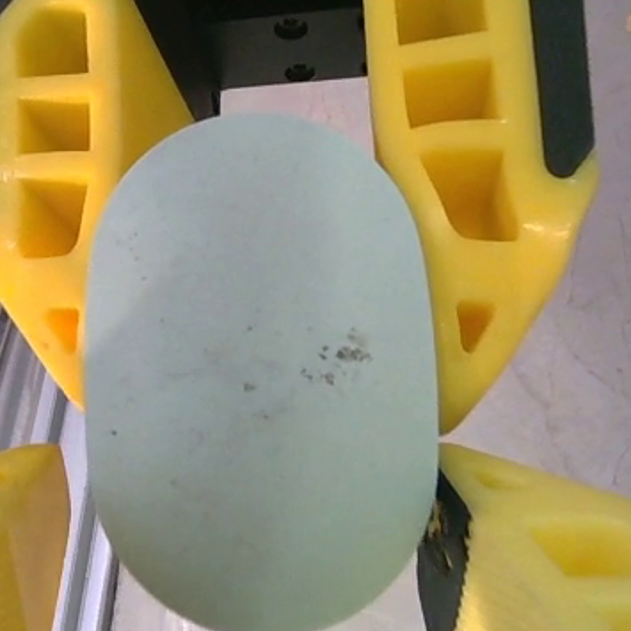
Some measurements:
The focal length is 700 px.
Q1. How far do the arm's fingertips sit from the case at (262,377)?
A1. approx 0.025 m

